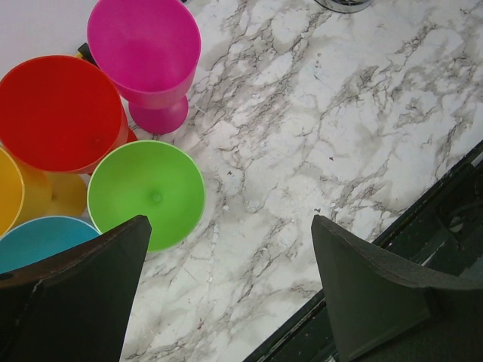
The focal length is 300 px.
Relative to my fingers, the magenta cup at (145, 41) is on my left.
Compared with the fingertips, the yellow cup at (26, 188) sits off to the side by 143 mm left.
The Euclidean distance from the gripper fingertips to the red cup at (63, 116) is 197 mm.
Looking down the gripper's axis, the fingertips are behind the cyan cup at (46, 237) by 38 mm.
The forward distance from the fingertips along the tool axis to the yellow cup at (26, 188) is 46 mm.
